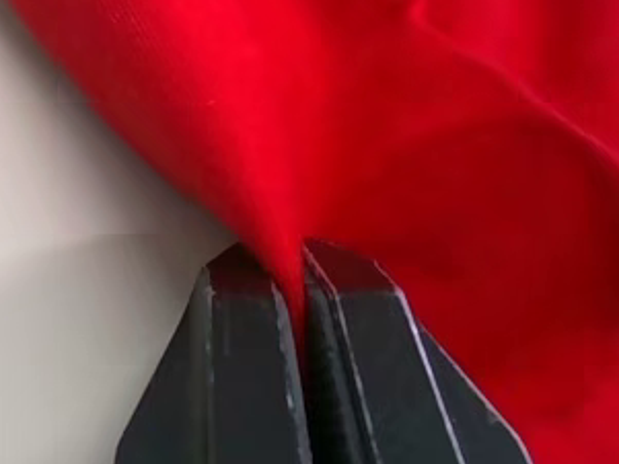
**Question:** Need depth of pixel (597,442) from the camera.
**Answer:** Approximately 10 centimetres.

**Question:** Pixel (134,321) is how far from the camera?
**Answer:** Approximately 9 centimetres.

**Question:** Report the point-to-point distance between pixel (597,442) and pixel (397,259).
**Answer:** Approximately 3 centimetres.

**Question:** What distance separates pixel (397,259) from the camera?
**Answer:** Approximately 10 centimetres.

